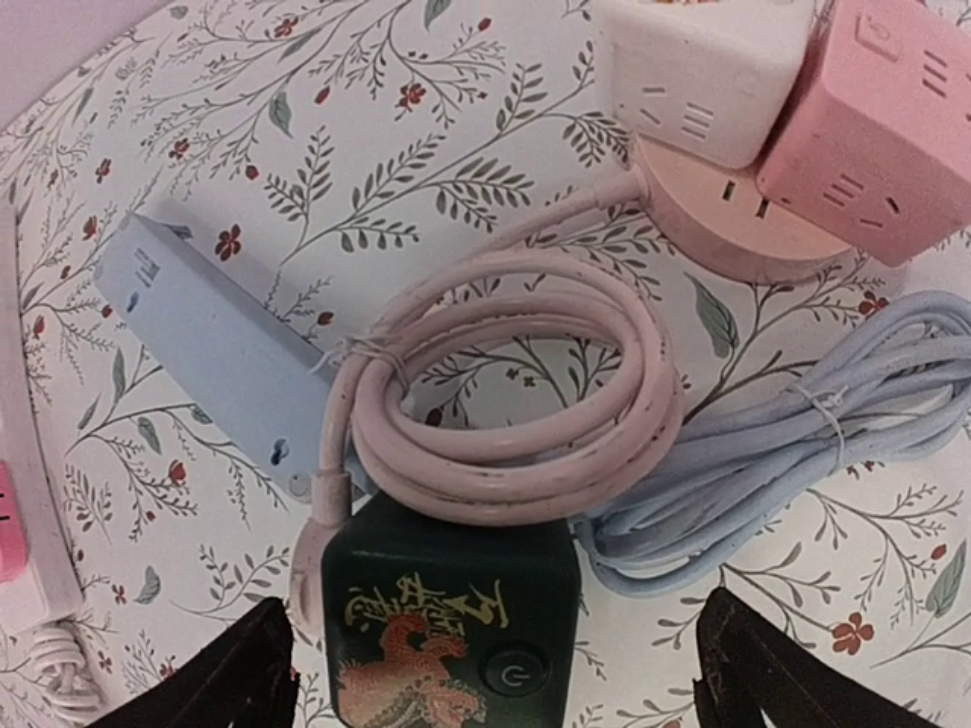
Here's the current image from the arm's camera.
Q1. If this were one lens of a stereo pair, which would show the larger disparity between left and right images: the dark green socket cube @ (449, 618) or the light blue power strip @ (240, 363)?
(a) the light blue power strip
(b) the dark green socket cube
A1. b

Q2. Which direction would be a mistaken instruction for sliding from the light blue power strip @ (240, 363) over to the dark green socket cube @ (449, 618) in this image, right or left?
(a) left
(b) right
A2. a

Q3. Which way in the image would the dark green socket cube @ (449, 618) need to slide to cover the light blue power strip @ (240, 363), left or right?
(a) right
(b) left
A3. b

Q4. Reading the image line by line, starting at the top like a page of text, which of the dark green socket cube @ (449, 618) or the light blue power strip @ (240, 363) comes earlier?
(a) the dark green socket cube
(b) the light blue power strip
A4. b

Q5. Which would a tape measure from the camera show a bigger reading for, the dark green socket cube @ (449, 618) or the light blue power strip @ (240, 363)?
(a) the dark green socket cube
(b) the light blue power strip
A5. b

